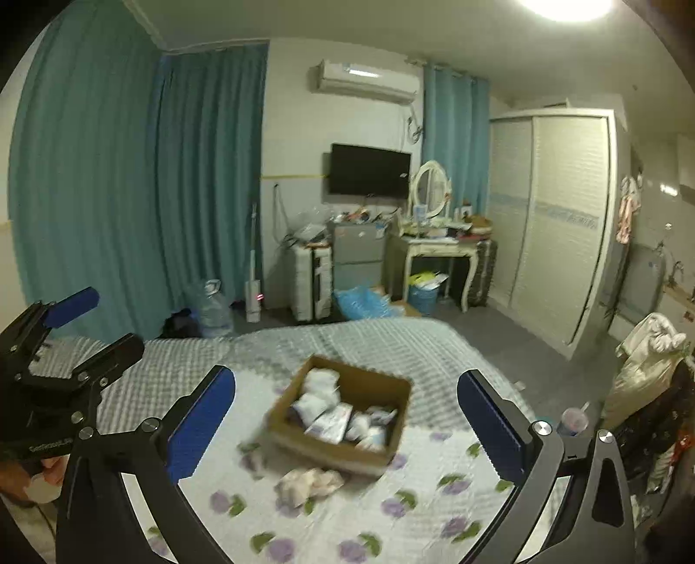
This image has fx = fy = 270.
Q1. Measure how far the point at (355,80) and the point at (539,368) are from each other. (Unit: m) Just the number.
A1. 2.638

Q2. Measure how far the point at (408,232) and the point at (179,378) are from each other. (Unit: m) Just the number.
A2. 2.004

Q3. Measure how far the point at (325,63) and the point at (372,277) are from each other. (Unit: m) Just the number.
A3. 1.814

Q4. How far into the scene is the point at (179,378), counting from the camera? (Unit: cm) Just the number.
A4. 54.0

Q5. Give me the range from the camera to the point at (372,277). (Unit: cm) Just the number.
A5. 210.2

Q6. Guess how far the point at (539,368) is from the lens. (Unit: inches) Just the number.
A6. 60.6

